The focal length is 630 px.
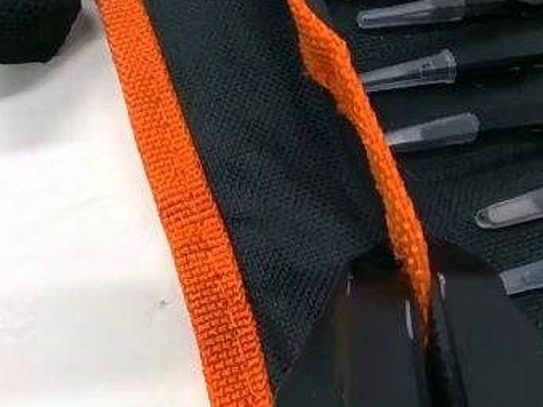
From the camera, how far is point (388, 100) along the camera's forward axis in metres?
0.13

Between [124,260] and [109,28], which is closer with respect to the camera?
[124,260]

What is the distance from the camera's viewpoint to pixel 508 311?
7.0 centimetres

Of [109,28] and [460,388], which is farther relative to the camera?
[109,28]

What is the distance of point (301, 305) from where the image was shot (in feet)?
0.34

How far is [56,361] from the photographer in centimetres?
10.4

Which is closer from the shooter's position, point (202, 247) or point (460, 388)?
point (460, 388)

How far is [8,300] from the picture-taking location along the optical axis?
10.9cm

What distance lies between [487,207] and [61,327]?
0.08 meters

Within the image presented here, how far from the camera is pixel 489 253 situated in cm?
10.9

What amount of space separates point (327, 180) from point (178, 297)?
1.33 inches

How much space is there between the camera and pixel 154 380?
0.334 feet

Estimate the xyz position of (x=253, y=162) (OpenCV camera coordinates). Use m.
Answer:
(-0.003, -0.008, 0.120)

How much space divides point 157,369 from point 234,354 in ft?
0.04

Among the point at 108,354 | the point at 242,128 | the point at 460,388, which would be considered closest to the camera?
the point at 460,388

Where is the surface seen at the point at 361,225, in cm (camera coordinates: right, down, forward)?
(1.6, 0.4, 11.1)

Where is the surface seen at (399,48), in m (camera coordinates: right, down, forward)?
(0.028, -0.033, 0.135)

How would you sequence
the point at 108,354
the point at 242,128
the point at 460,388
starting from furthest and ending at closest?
1. the point at 242,128
2. the point at 108,354
3. the point at 460,388

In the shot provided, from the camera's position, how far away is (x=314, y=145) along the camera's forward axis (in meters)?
0.12

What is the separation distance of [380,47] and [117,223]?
0.216 ft

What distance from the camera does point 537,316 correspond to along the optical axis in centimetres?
10.1
